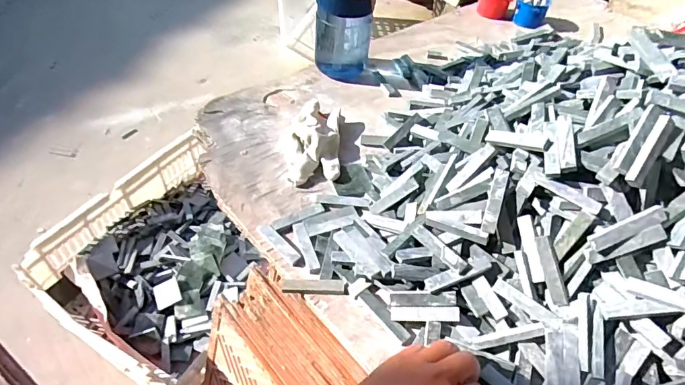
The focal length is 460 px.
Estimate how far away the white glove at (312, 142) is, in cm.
58.3
